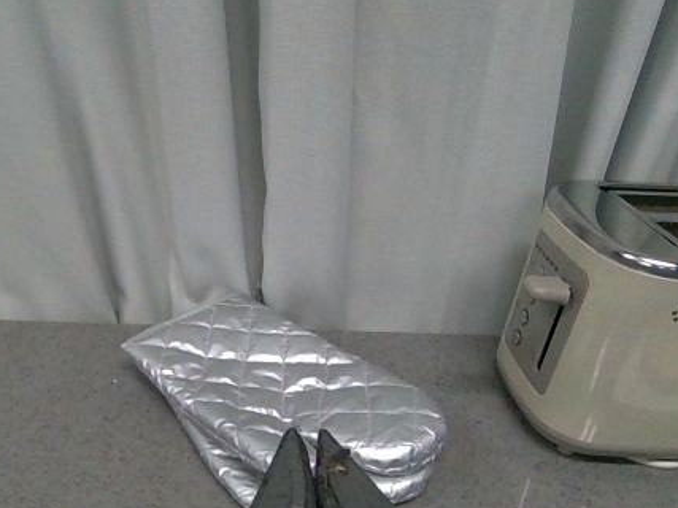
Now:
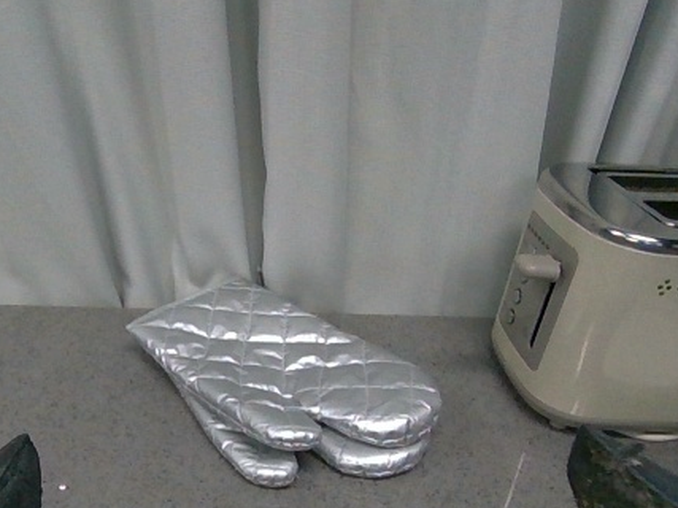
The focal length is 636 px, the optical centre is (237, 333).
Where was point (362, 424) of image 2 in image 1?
[365, 452]
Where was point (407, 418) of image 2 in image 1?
[410, 445]
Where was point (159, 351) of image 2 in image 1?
[155, 372]
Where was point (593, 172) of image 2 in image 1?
[602, 190]
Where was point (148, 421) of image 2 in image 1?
[143, 444]
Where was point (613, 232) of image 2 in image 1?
[625, 255]
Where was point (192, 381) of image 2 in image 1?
[189, 404]
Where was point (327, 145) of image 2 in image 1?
[329, 160]
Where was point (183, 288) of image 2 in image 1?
[180, 304]
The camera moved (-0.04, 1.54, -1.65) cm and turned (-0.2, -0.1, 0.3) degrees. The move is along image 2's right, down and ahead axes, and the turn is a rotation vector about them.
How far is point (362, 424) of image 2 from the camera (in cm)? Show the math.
Same point in image 1: (365, 452)
Lens distortion: small
Without the rotation = (365, 452) rotated by (0.2, 0.1, -0.3) degrees = (367, 449)
Parallax in y = 449 - 424 = 25 px
Pixels from centre = 449 - 333 = 116 px
Depth = (focal length * move down - pixels from centre * move ahead) / parallax = (636 * 1.54 - 116 * (-1.65)) / 25 = (979.44 - (-191.4)) / 25 = 1170.84 / 25 = 46.8 cm
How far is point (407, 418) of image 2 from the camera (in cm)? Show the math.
Same point in image 1: (410, 445)
Lens distortion: small
Without the rotation = (410, 445) rotated by (0.2, 0.1, -0.3) degrees = (412, 442)
Parallax in y = 442 - 418 = 24 px
Pixels from centre = 442 - 333 = 109 px
Depth = (focal length * move down - pixels from centre * move ahead) / parallax = (636 * 1.54 - 109 * (-1.65)) / 24 = (979.44 - (-179.85)) / 24 = 1159.29 / 24 = 48.3 cm
